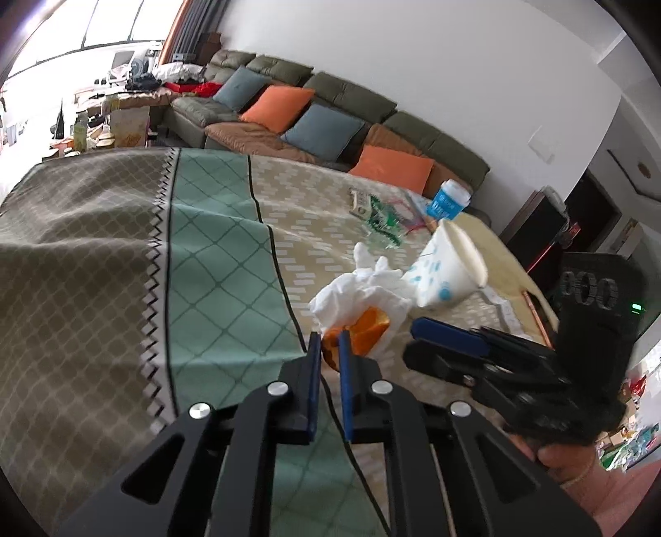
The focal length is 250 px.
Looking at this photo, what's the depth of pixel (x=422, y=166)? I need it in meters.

1.202 m

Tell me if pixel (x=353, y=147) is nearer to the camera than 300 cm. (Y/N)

Y

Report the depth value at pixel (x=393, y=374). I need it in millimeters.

160 mm

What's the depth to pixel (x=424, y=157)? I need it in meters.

1.255 m

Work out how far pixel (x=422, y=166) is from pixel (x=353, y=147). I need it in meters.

0.437 m

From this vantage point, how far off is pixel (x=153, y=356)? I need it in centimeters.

10.1 cm

